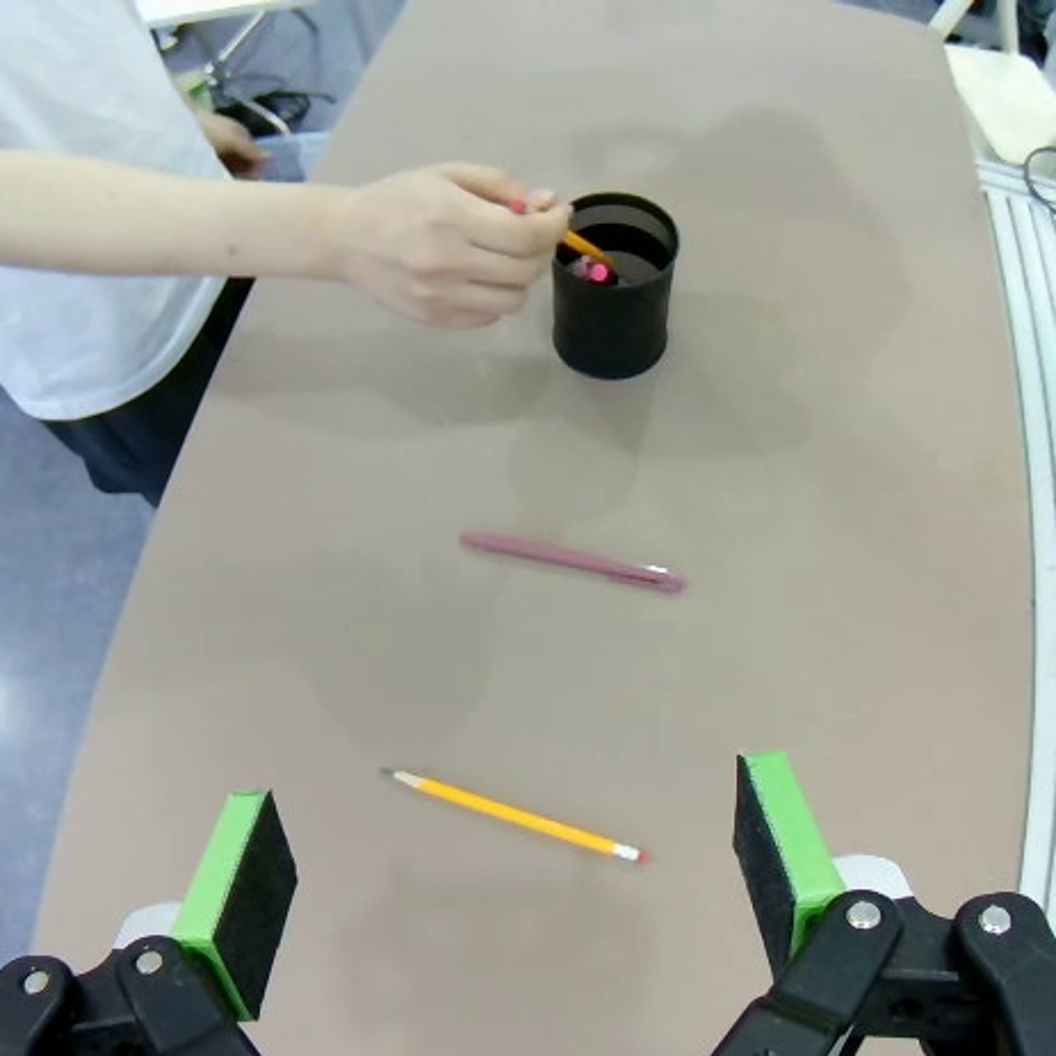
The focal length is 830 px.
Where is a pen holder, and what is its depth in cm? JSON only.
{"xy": [610, 320], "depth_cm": 50.1}
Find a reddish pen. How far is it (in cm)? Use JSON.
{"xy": [660, 580], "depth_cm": 50.3}
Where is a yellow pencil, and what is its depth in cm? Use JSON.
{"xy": [436, 788], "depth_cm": 46.5}
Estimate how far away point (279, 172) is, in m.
1.83
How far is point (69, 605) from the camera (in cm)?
159.5
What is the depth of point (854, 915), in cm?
9.1
